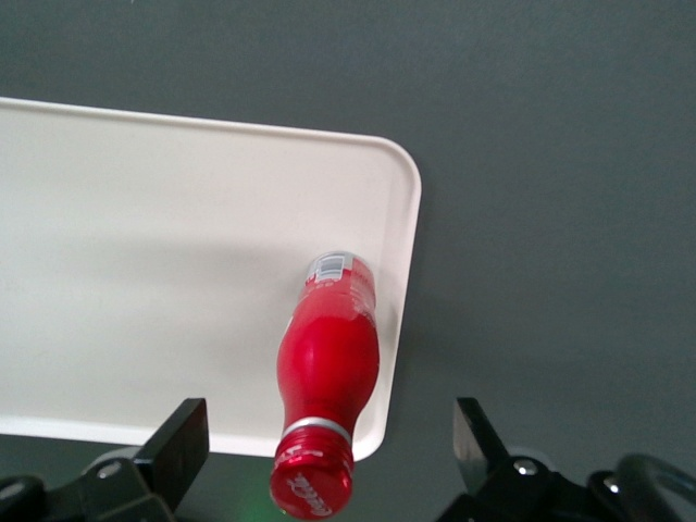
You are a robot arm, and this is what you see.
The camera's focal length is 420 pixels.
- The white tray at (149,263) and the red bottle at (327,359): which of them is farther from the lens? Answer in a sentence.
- Of the two, the white tray at (149,263) and the red bottle at (327,359), the farther is the white tray.
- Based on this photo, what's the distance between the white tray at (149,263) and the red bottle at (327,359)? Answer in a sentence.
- The red bottle at (327,359) lies at a distance from the white tray at (149,263) of about 188mm.
